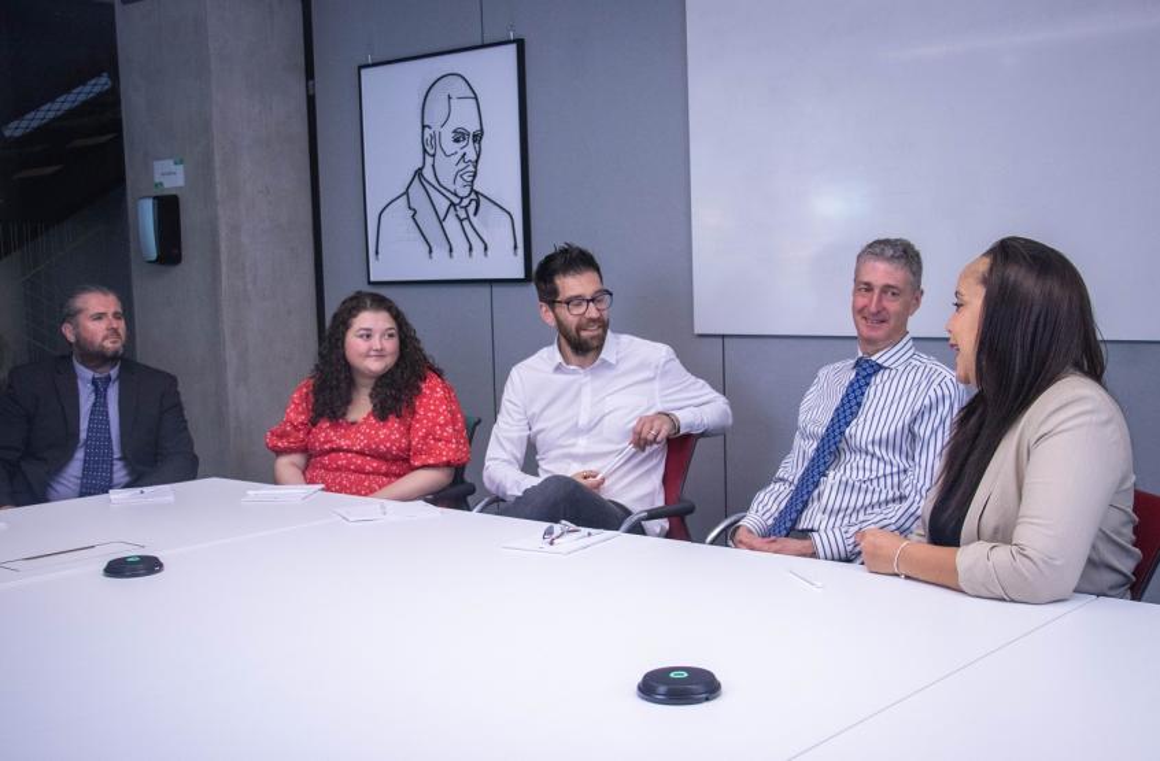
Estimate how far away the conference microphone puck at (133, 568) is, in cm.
236.9
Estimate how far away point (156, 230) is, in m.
5.648
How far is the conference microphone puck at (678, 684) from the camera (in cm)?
151.7
